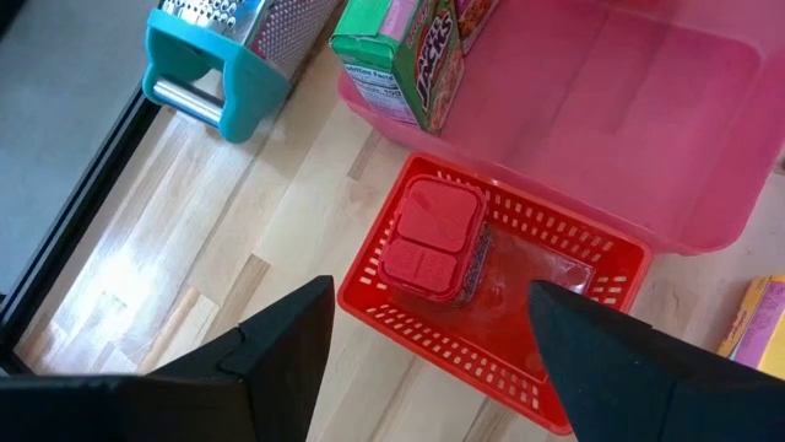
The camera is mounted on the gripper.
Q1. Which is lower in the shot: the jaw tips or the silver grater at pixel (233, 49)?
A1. In the shot, the jaw tips appear lower than the silver grater at pixel (233, 49).

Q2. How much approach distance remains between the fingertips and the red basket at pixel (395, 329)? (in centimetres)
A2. 11.0cm forward.

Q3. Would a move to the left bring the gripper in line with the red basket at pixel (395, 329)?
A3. yes

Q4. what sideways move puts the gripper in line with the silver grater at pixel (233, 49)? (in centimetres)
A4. Roughly 13.2cm left for the silver grater at pixel (233, 49).

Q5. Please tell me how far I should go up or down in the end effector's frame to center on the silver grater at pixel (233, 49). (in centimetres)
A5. The up/down offset of the silver grater at pixel (233, 49) from the tool axis, in the gripper's frame, is 7.8cm up.

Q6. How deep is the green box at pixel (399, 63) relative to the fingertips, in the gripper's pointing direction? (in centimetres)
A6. 13.5cm ahead.

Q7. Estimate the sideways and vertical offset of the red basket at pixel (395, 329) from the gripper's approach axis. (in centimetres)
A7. In the end effector's frame, pointing the fingers straight at the red basket at pixel (395, 329) calls for a shift of 1.1cm left and 8.7cm down.

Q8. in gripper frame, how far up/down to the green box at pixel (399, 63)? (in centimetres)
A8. For the arm to point straight at the green box at pixel (399, 63), its up/down shift in the gripper frame is 6.4cm up.

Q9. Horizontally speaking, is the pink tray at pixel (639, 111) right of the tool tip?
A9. yes

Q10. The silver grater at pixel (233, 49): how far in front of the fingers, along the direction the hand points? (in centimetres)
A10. Approximately 22.4cm.

